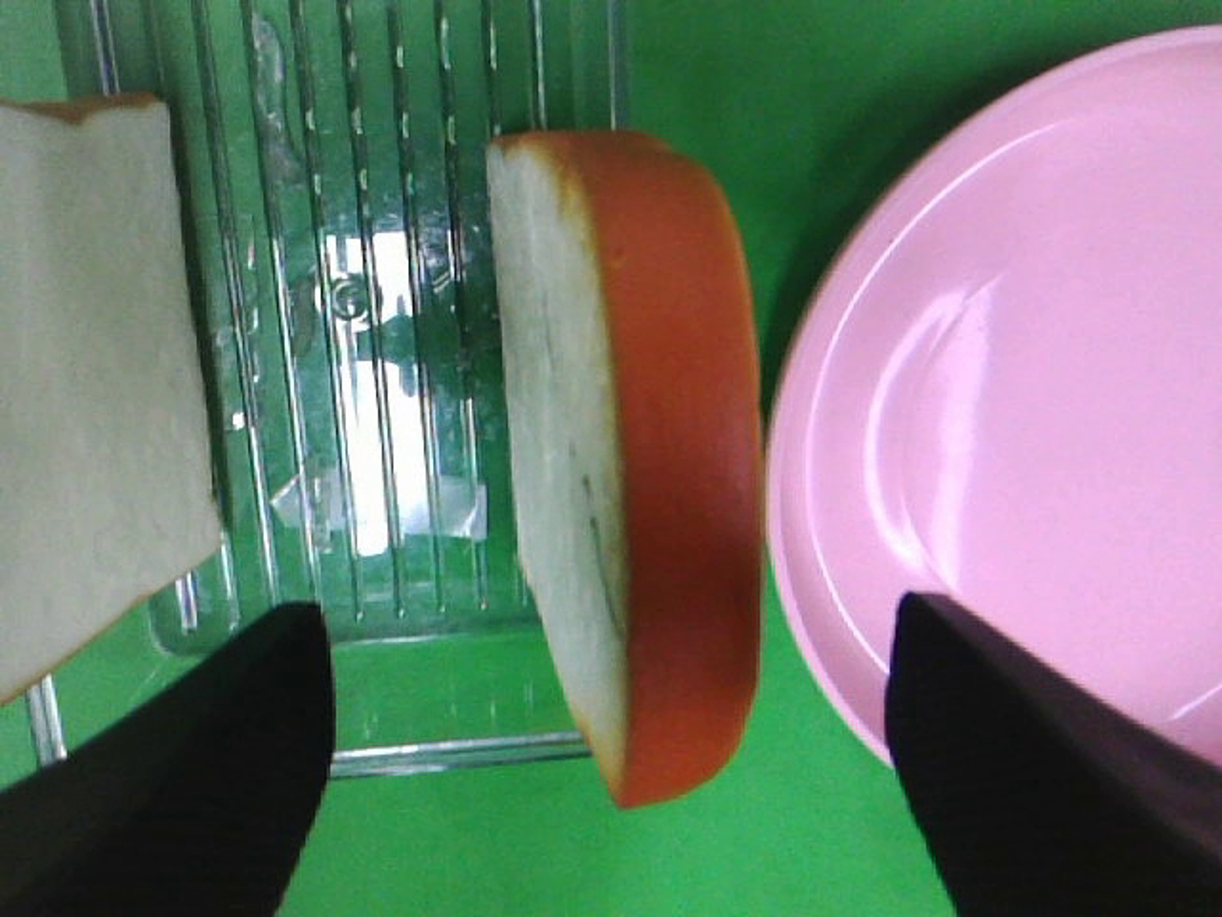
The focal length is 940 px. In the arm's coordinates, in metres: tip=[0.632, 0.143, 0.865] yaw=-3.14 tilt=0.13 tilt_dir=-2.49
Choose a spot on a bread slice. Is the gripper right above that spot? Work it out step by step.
Bread slice: at (107, 511)
Where the gripper would land: (605, 657)
Offset right in the image ≈ -0.091 m
Offset up in the image ≈ -0.011 m, ignoring height (the point only appears above the landing spot because of the viewpoint)
Image right, in the arm's axes = (cos(yaw), sin(yaw)) = (cos(-3.14), sin(-3.14)) = (-1.000, -0.002)
Image up, in the arm's axes = (-sin(yaw), cos(yaw)) = (0.002, -1.000)
Move = offset right × image right + offset up × image up = -0.091 × (-1.000, -0.002) + (-0.011) × (0.002, -1.000) = (0.091, 0.011) m
Target = tip + move = (0.632, 0.143) + (0.091, 0.011) = (0.723, 0.154) m
Distance to move = √(0.091² + 0.011²) = 0.092 m
Lined up (within 0.02 m)? 0.092 ≥ 0.02, so no
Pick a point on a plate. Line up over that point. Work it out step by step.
Plate: at (995, 434)
Where the gripper would land: (605, 657)
Offset right in the image ≈ 0.121 m
Offset up in the image ≈ -0.009 m, ignoring height (the point only appears above the landing spot because of the viewpoint)
Image right, in the arm's axes = (cos(yaw), sin(yaw)) = (cos(-3.14), sin(-3.14)) = (-1.000, -0.002)
Image up, in the arm's axes = (-sin(yaw), cos(yaw)) = (0.002, -1.000)
Move = offset right × image right + offset up × image up = 0.121 × (-1.000, -0.002) + (-0.009) × (0.002, -1.000) = (-0.121, 0.009) m
Target = tip + move = (0.632, 0.143) + (-0.121, 0.009) = (0.511, 0.152) m
Distance to move = √((-0.121)² + 0.009²) = 0.121 m
Lined up to begin with (within 0.02 m)? 0.121 ≥ 0.02, so no
